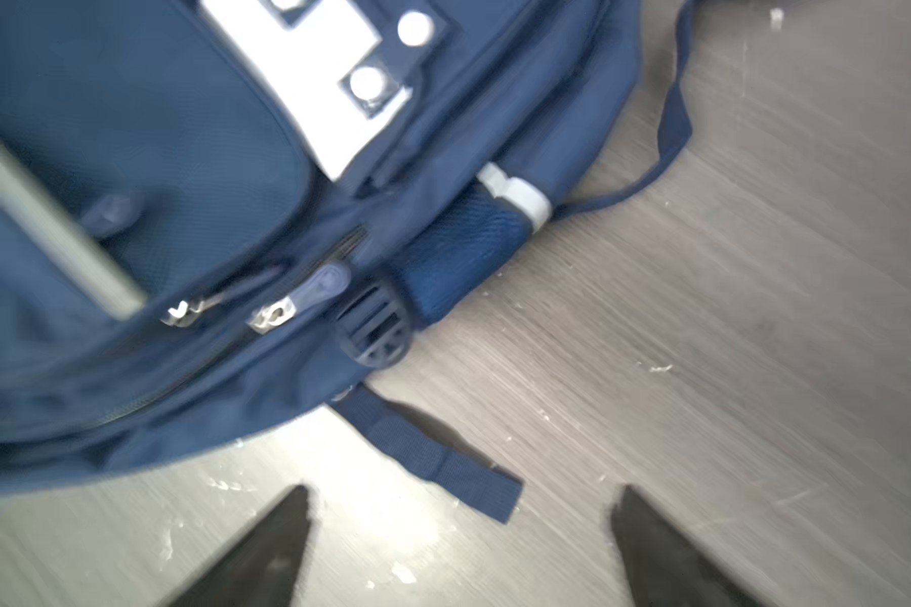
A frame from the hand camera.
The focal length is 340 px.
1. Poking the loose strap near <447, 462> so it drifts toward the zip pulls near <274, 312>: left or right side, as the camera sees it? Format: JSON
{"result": "right"}
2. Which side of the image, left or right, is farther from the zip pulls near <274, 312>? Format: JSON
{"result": "right"}
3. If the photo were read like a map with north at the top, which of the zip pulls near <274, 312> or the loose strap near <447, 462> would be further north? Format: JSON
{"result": "the zip pulls"}
